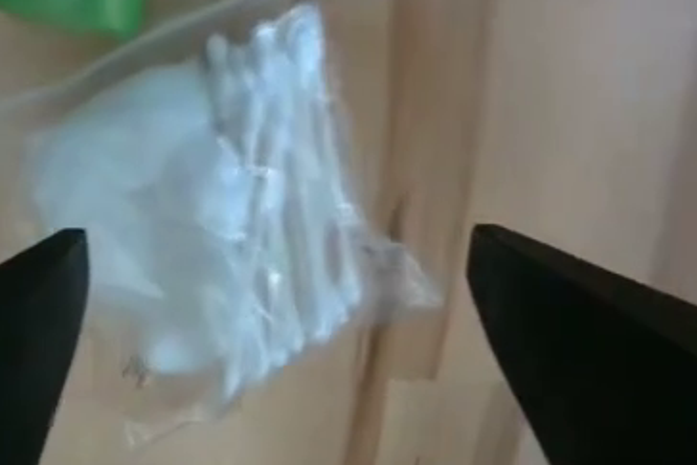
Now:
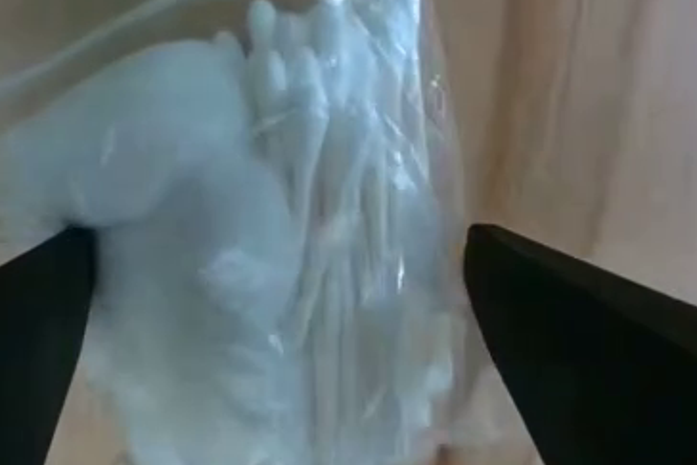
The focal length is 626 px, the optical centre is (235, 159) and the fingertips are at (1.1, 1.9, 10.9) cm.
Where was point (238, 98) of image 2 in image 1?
[204, 102]
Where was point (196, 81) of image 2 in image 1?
[174, 91]
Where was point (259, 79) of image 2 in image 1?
[216, 88]
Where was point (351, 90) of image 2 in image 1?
[277, 93]
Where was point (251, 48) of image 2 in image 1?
[210, 68]
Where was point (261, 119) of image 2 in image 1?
[219, 115]
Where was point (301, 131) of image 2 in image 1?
[244, 124]
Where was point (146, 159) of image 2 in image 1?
[141, 144]
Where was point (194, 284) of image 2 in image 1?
[177, 226]
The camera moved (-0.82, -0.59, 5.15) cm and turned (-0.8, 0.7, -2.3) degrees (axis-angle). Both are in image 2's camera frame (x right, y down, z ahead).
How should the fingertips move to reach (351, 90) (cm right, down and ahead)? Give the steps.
In image 1: (277, 93)
Lens distortion: small
Corrected for the turn = (277, 93) rotated by (0.8, -0.7, 2.3) degrees = (272, 86)
Shift in x = 272 - 351 = -79 px
Pixels from centre = 272 - 235 = 37 px
Depth = (focal length * move right - pixels from centre * move ahead) / shift = (626 * (-0.82) - 37 * 5.15) / (-79) = (-513.32 - 190.55) / (-79) = -703.87 / (-79) = 8.9 cm
Right of the camera = (x - centre x) * depth / focal length = (351 - 235) * 8.9 / 626 = 1.6 cm
Down from the camera = (y - centre y) * depth / focal length = (90 - 159) * 8.9 / 626 = -1.0 cm
From the fingertips = (right, down, depth) - fingertips = (1.6, -1.0, 8.9) - (1.1, 1.9, 10.9) = (0.5, -2.9, -2.0) cm
Would closing now pinch that exact spot? no
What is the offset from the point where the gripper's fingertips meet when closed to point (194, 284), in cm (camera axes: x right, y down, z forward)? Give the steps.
In image 1: (177, 226)
Lens distortion: small
Corrected for the turn = (177, 226) rotated by (0.8, -0.7, 2.3) degrees = (167, 215)
Shift in y = 215 - 284 = -69 px
Pixels from centre = 215 - 159 = 56 px
Depth = (focal length * move down - pixels from centre * move ahead) / shift = (626 * (-0.59) - 56 * 5.15) / (-69) = (-369.34 - 288.4) / (-69) = -657.74 / (-69) = 9.5 cm
Right of the camera = (x - centre x) * depth / focal length = (194 - 235) * 9.5 / 626 = -0.6 cm
Down from the camera = (y - centre y) * depth / focal length = (284 - 159) * 9.5 / 626 = 1.9 cm
From the fingertips = (right, down, depth) - fingertips = (-0.6, 1.9, 9.5) - (1.1, 1.9, 10.9) = (-1.7, 0.0, -1.4) cm
Would closing now pinch that exact spot? yes
